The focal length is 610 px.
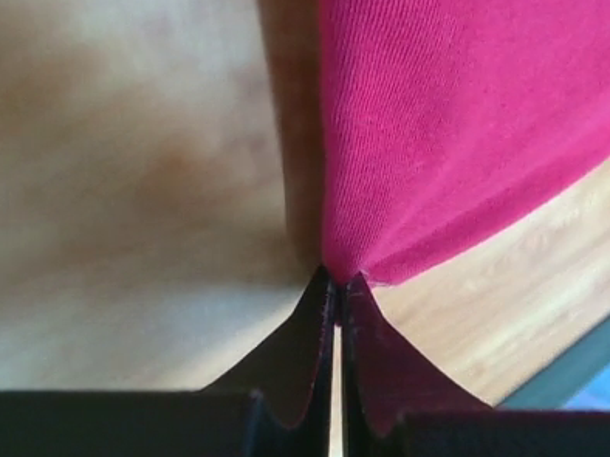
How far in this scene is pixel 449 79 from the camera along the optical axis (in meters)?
0.123

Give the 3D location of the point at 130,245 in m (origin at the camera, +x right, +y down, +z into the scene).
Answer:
(-0.031, 0.003, 0.110)

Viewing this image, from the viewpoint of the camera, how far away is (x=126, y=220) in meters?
0.105

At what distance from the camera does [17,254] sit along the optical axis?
9.7 cm

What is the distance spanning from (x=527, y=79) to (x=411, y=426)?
0.413 feet

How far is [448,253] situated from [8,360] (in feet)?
0.361

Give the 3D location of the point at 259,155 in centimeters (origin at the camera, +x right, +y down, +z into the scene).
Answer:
(-0.8, -1.4, 11.4)

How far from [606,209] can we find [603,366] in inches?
11.51

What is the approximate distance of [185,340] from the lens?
0.137m

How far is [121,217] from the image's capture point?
10.4cm

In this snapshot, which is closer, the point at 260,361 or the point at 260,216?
the point at 260,361

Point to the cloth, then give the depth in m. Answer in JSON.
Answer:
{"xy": [533, 13], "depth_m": 0.127}

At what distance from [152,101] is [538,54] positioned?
92 mm

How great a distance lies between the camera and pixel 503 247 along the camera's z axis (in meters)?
0.213

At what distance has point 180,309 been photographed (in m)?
0.129

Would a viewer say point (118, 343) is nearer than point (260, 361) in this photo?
No

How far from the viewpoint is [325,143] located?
11.9 cm

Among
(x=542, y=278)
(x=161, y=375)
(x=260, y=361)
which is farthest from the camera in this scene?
(x=542, y=278)
